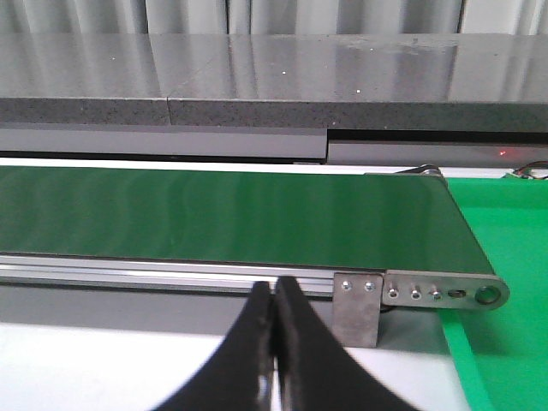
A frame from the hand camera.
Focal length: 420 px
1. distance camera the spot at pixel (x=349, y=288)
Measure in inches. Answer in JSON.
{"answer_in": 11.5}
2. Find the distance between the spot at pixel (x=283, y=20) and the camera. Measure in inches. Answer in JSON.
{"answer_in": 41.6}
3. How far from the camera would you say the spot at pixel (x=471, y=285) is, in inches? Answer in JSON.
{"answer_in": 10.9}
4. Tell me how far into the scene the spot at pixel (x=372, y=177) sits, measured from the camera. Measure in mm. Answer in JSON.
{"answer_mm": 409}
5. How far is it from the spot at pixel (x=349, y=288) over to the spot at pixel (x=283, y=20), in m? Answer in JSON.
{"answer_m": 0.918}
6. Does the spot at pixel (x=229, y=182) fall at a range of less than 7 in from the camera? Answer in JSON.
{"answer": false}
